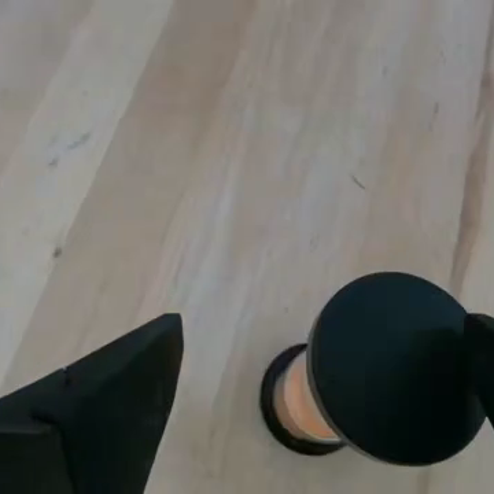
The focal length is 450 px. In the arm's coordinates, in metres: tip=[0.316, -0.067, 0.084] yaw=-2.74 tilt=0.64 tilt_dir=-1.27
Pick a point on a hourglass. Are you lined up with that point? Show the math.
Hourglass: pixel (380, 369)
Where the gripper would land if lowered straight down: (321, 329)
Offset right in the picture ≈ 0.013 m
Offset up in the picture ≈ -0.010 m
Picture right, in the arm's axes = (cos(yaw), sin(yaw)) = (cos(-2.74), sin(-2.74)) = (-0.920, -0.391)
Picture up, in the arm's axes = (-sin(yaw), cos(yaw)) = (0.391, -0.920)
Move = offset right * picture right + offset up * picture up = 0.013 * (-0.920, -0.391) + (-0.010) * (0.391, -0.920) = (-0.016, 0.004) m
Goal = tip + move = (0.316, -0.067) + (-0.016, 0.004) = (0.300, -0.063) m
Distance to move = sqrt((-0.016)^2 + 0.004^2) = 0.016 m
Lined up (within 0.02 m)? 0.016 < 0.02, so yes
